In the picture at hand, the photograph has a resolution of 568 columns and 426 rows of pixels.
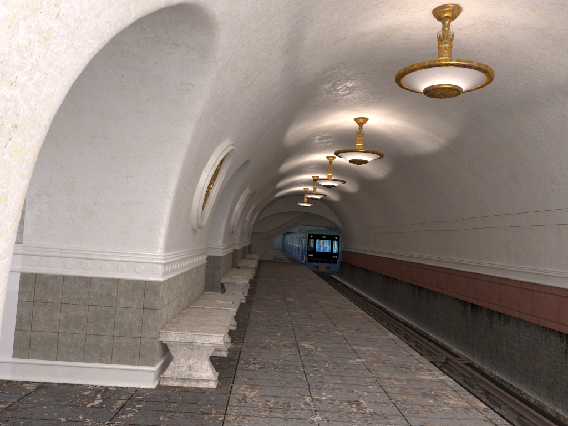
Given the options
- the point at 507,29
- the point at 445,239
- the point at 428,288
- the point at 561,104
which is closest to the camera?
the point at 507,29

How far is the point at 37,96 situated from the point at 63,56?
20 centimetres

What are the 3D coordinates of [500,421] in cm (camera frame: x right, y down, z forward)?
(186, 180, 423)

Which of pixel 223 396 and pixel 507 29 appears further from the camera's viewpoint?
pixel 507 29

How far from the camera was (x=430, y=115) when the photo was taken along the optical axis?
888 cm

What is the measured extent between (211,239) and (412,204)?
6679mm

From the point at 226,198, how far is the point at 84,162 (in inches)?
235

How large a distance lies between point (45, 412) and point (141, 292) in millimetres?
1233

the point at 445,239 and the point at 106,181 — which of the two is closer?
the point at 106,181

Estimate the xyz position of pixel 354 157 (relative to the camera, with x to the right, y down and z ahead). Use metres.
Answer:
(1.42, -1.12, 9.87)

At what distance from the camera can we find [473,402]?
4707mm

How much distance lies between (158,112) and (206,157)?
4.13ft

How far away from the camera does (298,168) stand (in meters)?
16.7

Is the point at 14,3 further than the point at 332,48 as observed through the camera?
No

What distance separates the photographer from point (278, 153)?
1167 centimetres

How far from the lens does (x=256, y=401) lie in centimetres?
433

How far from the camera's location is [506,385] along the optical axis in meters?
9.21

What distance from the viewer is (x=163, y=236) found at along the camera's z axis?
4.60m

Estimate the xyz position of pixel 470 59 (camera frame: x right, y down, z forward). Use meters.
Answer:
(2.43, -2.01, 6.41)

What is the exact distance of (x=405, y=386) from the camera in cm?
511

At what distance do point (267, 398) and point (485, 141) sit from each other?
6167 mm

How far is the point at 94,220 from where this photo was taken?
15.0 ft

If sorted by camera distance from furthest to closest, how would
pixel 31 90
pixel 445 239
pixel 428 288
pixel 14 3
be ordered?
pixel 428 288 > pixel 445 239 > pixel 31 90 > pixel 14 3
